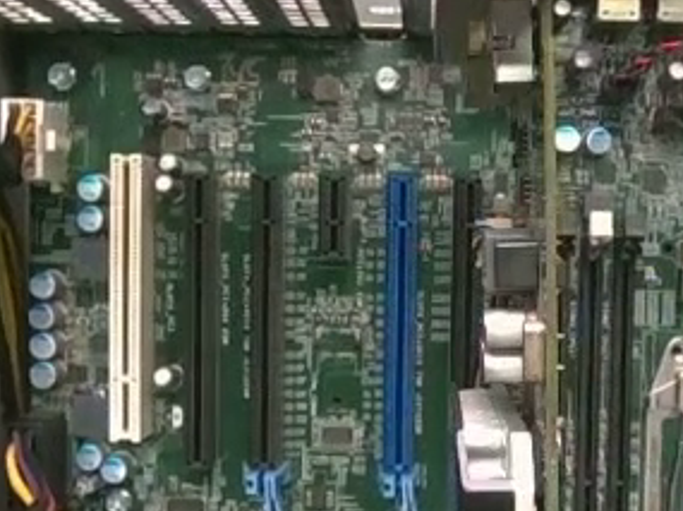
In three-dimensional space, how far apart are the point at (478, 113) and the point at (413, 205)? Round it. -> 0.03 m
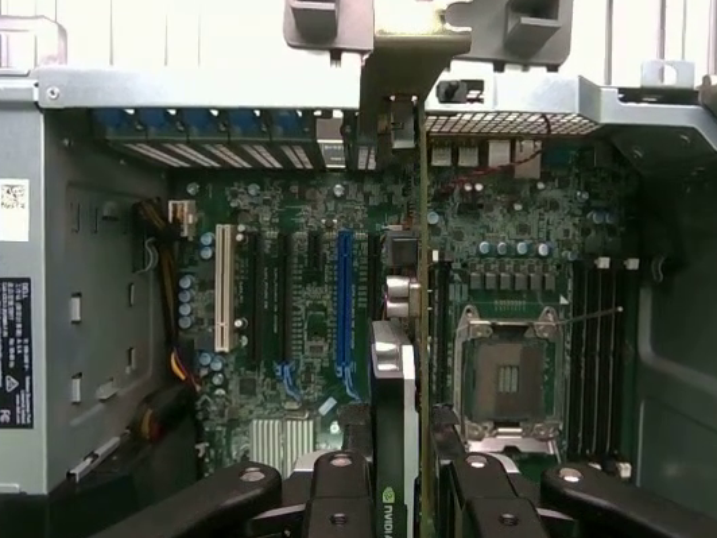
In three-dimensional space, how far apart are the empty processor socket seen at (510, 380) and the point at (49, 61)? Round it. -> 0.33 m
